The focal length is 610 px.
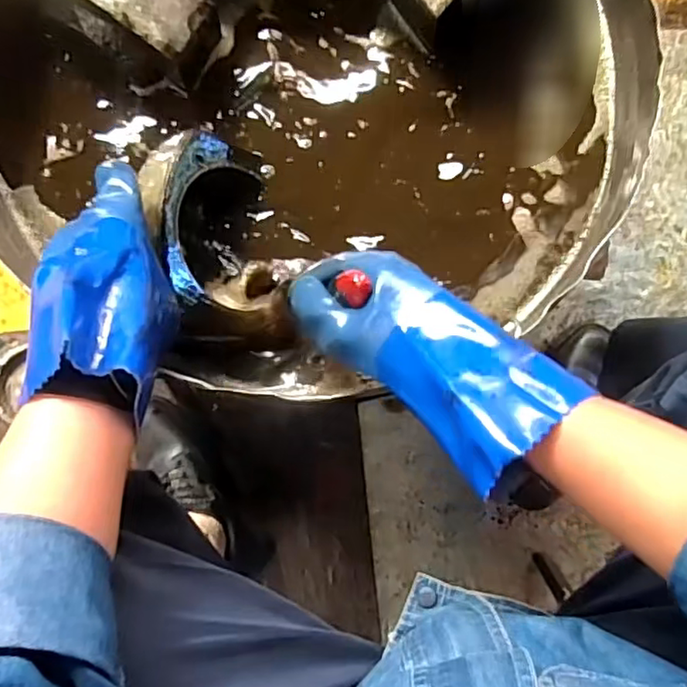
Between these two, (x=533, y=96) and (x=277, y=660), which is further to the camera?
(x=533, y=96)

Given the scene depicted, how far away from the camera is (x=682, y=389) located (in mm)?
446

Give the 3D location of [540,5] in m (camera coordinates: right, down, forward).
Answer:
(0.185, -0.314, 0.557)

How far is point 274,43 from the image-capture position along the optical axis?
57.4 cm

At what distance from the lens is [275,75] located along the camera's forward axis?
1.876 feet

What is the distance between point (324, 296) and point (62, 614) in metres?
0.240

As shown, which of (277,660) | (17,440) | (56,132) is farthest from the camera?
(56,132)

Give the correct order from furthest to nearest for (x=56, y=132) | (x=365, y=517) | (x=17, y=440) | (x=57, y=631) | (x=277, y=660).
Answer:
(x=365, y=517), (x=56, y=132), (x=277, y=660), (x=17, y=440), (x=57, y=631)

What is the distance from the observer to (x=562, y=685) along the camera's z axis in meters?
0.228

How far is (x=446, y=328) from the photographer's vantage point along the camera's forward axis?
14.86 inches

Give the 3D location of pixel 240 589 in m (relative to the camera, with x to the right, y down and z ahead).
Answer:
(-0.071, 0.176, 0.439)

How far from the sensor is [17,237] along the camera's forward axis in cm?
54.9

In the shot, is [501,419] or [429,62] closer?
[501,419]

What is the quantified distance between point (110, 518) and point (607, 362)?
53.8 cm

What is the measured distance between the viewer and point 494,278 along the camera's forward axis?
55.9cm

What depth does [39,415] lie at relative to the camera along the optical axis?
0.360m

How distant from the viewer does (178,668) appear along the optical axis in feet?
1.270

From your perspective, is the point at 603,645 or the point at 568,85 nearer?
the point at 603,645

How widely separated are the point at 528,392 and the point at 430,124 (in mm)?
330

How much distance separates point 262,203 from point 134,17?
0.170 m

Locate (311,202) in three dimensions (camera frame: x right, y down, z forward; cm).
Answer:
(-2.7, -12.8, 56.2)

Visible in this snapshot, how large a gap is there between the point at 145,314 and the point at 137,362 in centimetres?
3.7

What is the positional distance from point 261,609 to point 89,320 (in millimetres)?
233
